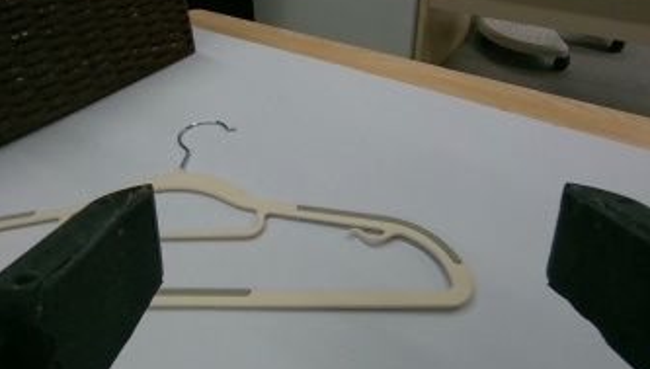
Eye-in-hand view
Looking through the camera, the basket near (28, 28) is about 14.4 inches away.
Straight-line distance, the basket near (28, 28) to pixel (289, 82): 9.8 inches.
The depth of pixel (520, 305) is 9.9 inches.
